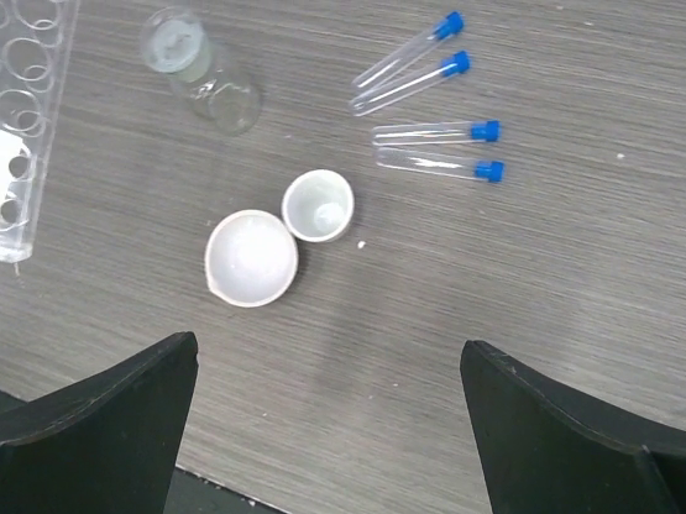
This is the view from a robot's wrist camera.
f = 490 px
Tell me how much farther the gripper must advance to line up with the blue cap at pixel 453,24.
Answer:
Estimated 0.264m.
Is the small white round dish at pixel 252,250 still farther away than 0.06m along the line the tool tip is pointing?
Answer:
Yep.
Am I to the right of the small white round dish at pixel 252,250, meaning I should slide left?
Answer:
Yep.
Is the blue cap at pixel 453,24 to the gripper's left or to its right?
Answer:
Pretty sure it's right.
